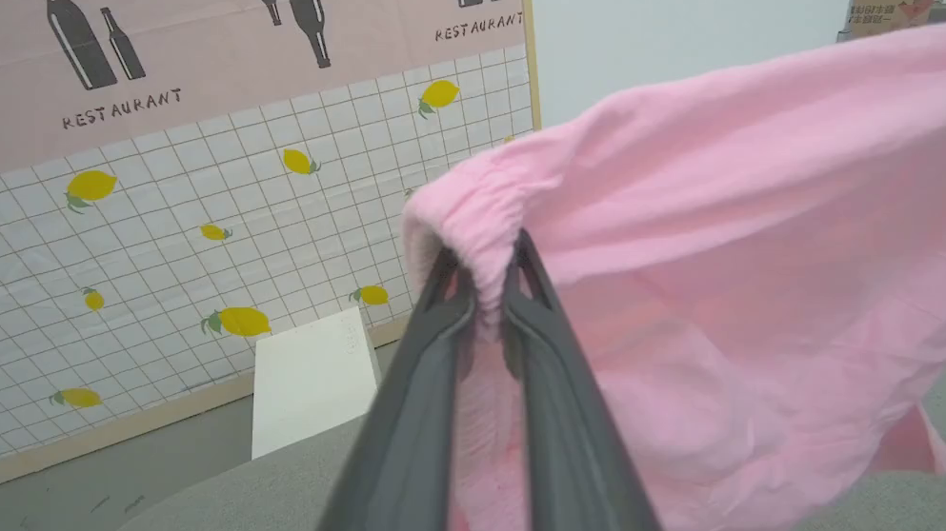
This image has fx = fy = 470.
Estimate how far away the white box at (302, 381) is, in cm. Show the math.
Actual span ≈ 23.2 cm
Edge pixels: (253, 400), (374, 356)
Span in the image = sqrt((374 - 253)^2 + (400 - 356)^2) = 129 px
Depth = focal length * actual span / span in the image = 470 * 23.2 / 129 = 84.5 cm
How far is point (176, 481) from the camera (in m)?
0.869
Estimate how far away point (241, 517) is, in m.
0.453
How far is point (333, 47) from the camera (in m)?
0.766
